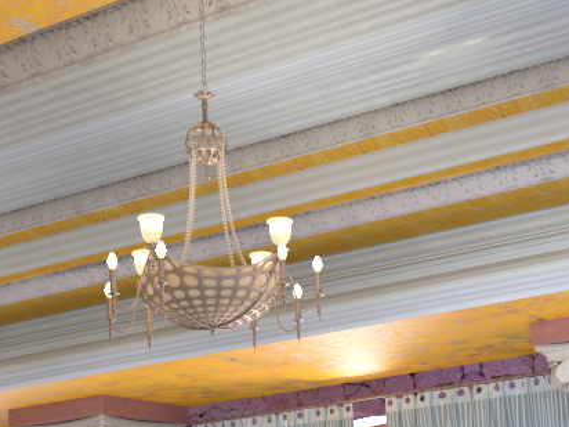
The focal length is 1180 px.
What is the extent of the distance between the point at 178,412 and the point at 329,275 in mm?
2998

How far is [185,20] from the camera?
6.83 metres

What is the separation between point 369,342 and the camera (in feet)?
25.9

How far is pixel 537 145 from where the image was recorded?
249 inches

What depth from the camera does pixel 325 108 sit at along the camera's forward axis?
272 inches

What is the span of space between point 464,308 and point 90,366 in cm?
298

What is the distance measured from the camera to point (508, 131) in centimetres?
641

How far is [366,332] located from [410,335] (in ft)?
1.09

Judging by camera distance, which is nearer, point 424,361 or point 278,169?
point 278,169

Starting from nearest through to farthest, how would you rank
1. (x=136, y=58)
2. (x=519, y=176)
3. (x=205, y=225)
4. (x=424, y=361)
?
(x=519, y=176)
(x=136, y=58)
(x=205, y=225)
(x=424, y=361)

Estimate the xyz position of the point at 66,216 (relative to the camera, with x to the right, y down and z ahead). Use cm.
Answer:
(-140, 4, 800)

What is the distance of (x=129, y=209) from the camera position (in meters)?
7.81

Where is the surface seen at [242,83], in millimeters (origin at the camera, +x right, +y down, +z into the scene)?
(-220, -702, 6875)

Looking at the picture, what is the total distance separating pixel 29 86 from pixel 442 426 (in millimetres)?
3767

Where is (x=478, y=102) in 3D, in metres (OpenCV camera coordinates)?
(1.03, -0.58, 6.38)

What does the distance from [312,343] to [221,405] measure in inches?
99.8

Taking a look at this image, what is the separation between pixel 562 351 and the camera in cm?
739

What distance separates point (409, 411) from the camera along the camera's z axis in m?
8.96

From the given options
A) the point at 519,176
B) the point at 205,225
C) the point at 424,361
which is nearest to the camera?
the point at 519,176

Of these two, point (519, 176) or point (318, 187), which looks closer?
point (519, 176)

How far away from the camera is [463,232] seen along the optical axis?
24.2 feet

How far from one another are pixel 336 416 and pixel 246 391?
82 centimetres
